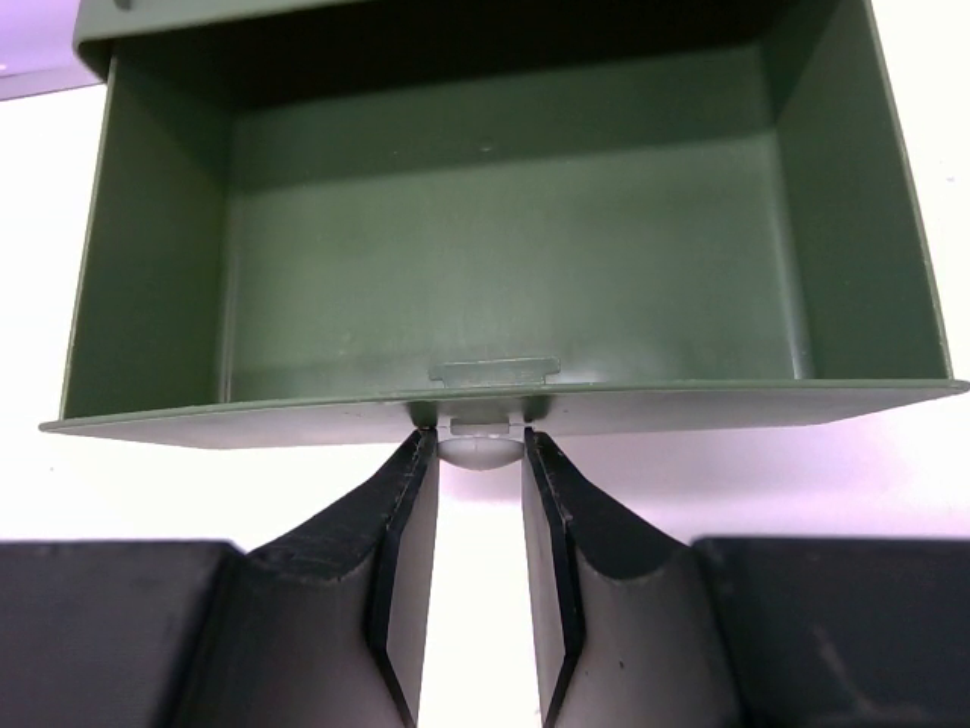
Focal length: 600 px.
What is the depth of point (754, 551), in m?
0.033
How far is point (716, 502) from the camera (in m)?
0.296
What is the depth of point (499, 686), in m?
0.287
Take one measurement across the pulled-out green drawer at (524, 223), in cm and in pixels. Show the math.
Real size ~ 19.3 cm
Edge pixels: (90, 223), (919, 223)
Apparent size = 919 - 90 = 829 px
